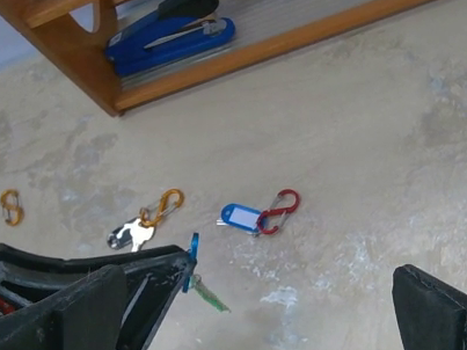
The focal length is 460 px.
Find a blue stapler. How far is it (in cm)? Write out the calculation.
Location: (167, 24)
Edge pixels: (154, 11), (181, 59)
Apparent span = √((181 - 154)² + (59 - 11)²) = 55 px
Physical span ≈ 5.8 cm
Distance from the camera = focal length × physical span / apparent span = 460 × 5.8 / 55 = 48.5 cm
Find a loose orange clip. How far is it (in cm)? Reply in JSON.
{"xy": [9, 208], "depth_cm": 54.3}
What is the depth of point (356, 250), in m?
0.407
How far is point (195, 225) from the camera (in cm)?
46.4
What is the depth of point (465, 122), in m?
0.417
